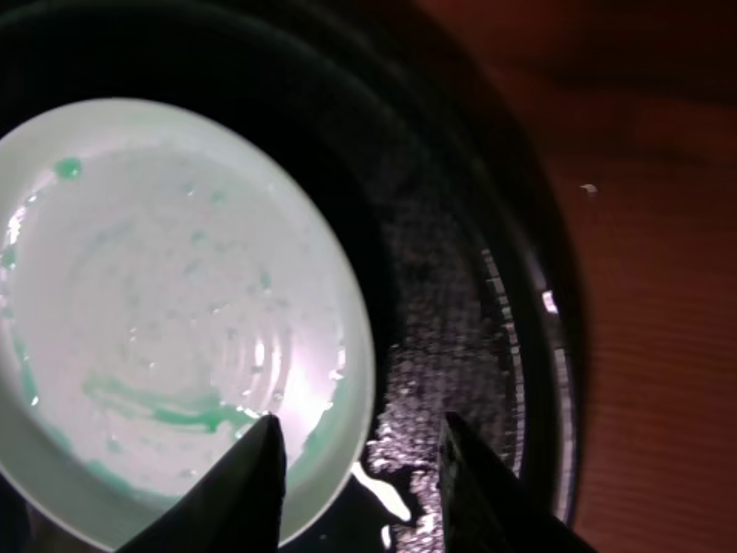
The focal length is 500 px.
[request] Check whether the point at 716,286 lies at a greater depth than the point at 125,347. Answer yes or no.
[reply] No
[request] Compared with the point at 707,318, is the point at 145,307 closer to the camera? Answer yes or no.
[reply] No
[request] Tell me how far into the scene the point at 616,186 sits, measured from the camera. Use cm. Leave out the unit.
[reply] 16.5
